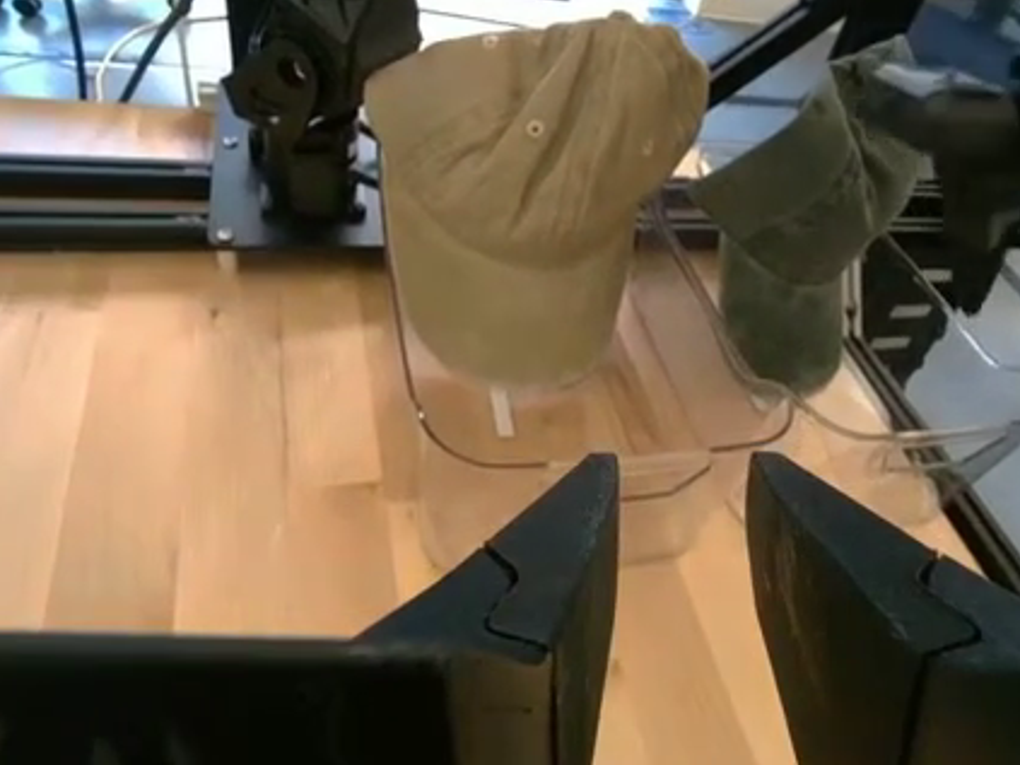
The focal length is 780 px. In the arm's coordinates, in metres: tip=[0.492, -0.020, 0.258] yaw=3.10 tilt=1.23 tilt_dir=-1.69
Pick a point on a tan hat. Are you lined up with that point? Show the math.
Tan hat: at (526, 174)
Going straight down, the gripper lands: below the picture
Gap right in the picture ≈ -0.025 m
Gap up in the picture ≈ 0.295 m
Picture right, in the arm's axes = (cos(yaw), sin(yaw)) = (cos(3.10), sin(3.10)) = (-0.999, 0.042)
Picture up, in the arm's axes = (-sin(yaw), cos(yaw)) = (-0.042, -0.999)
Move = gap right × picture right + gap up × picture up = -0.025 × (-0.999, 0.042) + 0.295 × (-0.042, -0.999) = (0.013, -0.296) m
Goal = tip + move = (0.492, -0.020) + (0.013, -0.296) = (0.505, -0.316) m
Length of the move = √(0.013² + (-0.296)²) = 0.296 m
Lined up (within 0.02 m)? 0.296 ≥ 0.02, so no
